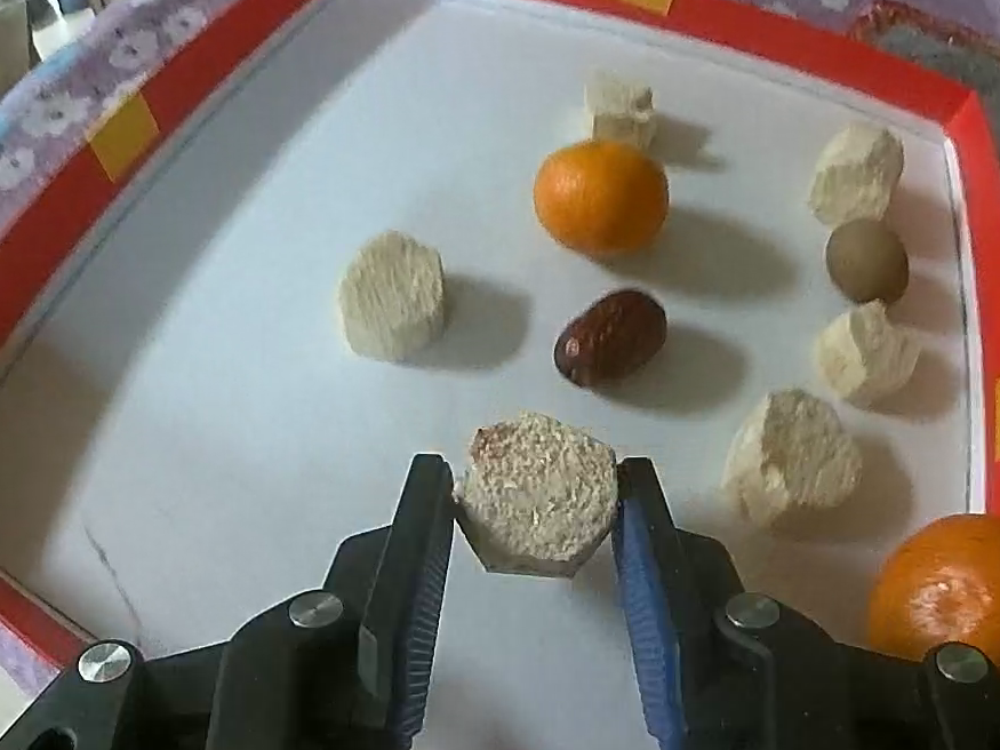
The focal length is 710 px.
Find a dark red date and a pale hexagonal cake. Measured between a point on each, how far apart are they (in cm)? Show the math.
Dark red date: at (609, 337), depth ≈ 15.5 cm
Pale hexagonal cake: at (535, 505), depth ≈ 10.7 cm
Difference in the image plane ≈ 3.0 cm
Depth difference = 15.5 - 10.7 = 4.8 cm
Total distance = sqrt(difference in the image plane^2 + depth difference^2) = sqrt(3.0^2 + 4.8^2) = 5.7 cm
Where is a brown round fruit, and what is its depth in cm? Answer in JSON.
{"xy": [866, 260], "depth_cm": 17.3}
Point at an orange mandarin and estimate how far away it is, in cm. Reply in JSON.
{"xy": [964, 585], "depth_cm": 8.9}
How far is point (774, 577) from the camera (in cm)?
14.1
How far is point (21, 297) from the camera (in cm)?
15.6
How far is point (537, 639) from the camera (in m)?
0.132
